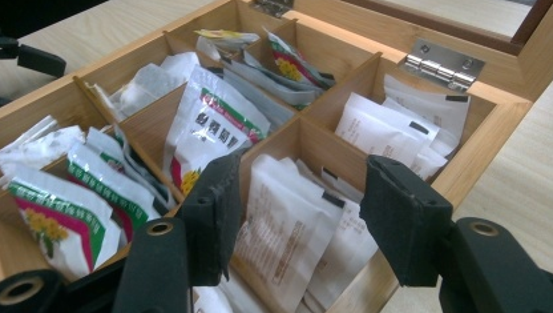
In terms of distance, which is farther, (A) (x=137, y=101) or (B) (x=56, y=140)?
(A) (x=137, y=101)

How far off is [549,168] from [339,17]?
17.7 cm

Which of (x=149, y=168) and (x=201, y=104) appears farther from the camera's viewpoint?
(x=201, y=104)

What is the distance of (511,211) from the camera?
182 millimetres

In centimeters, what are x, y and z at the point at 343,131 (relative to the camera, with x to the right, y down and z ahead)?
(4.0, -1.5, 17.1)

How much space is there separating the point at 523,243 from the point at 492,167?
55 mm

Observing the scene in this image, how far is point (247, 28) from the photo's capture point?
0.25 metres

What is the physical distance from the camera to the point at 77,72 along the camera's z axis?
0.19m

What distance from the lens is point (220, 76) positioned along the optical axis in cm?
17.5

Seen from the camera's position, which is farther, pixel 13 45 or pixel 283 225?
pixel 13 45

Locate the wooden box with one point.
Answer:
[491,139]

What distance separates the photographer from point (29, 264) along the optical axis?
13.3 cm

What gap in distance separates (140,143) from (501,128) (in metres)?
0.19

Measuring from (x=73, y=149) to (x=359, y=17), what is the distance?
180mm

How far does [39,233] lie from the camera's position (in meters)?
0.14

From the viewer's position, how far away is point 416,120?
15.4cm

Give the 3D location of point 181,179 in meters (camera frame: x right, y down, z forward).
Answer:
(-0.054, 0.013, 0.166)

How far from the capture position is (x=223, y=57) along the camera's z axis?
17.6 cm
